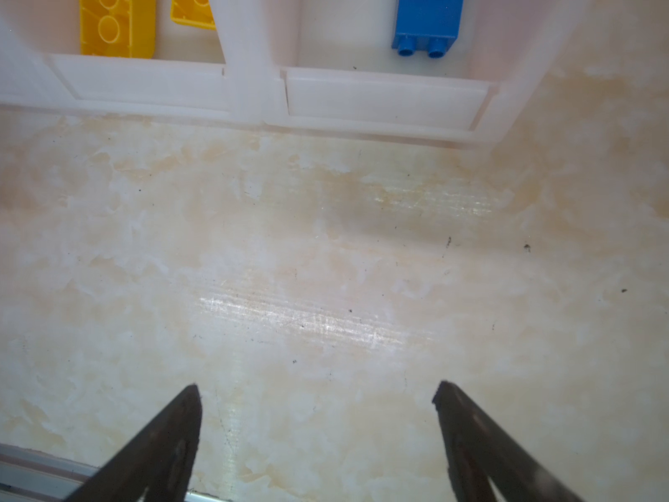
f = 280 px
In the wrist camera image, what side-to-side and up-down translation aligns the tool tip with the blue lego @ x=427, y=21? Shift it 5.8 centimetres to the right and 11.6 centimetres up.
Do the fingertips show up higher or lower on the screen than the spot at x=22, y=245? In the picture, the fingertips appear lower than the spot at x=22, y=245.
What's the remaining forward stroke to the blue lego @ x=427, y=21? About 11.2 centimetres, forward only.
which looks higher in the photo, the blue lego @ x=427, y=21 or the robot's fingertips In the photo, the blue lego @ x=427, y=21 appears higher than the robot's fingertips.
